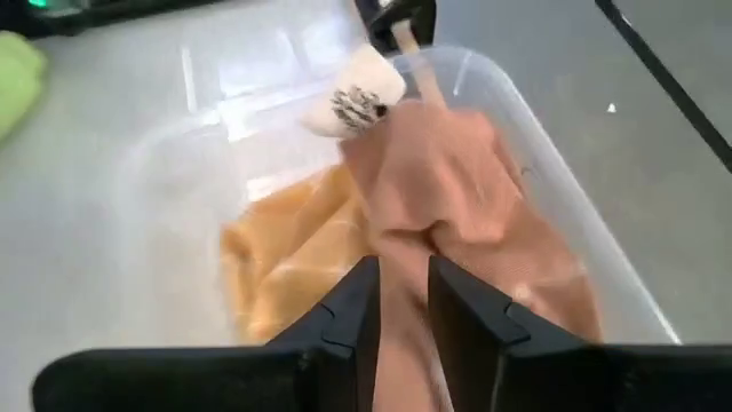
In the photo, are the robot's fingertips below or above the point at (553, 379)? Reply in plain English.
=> The robot's fingertips appear above the point at (553, 379) in the photo.
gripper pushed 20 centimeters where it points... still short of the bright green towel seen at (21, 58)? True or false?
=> true
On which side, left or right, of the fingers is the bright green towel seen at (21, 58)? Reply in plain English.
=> The lateral correction needed for the bright green towel seen at (21, 58) is to the left.
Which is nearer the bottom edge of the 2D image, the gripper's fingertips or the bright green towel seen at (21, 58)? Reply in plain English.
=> The gripper's fingertips are nearer the bottom of the 2D image than the bright green towel seen at (21, 58).
